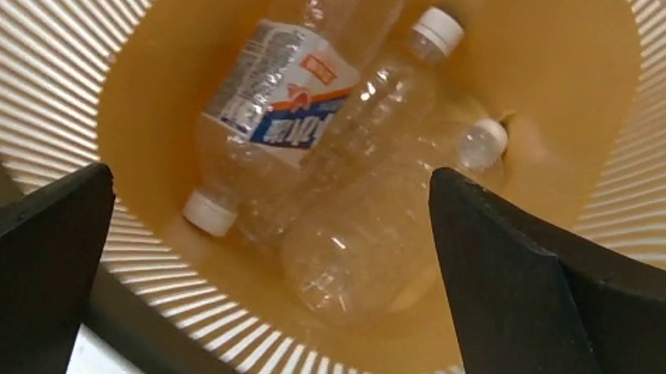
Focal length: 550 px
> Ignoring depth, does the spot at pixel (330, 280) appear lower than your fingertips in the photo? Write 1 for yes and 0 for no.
1.
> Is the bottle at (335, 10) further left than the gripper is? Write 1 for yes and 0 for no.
0
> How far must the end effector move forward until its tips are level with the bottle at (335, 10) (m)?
0.169 meters.
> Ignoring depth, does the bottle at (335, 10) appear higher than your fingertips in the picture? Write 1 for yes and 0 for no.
1.
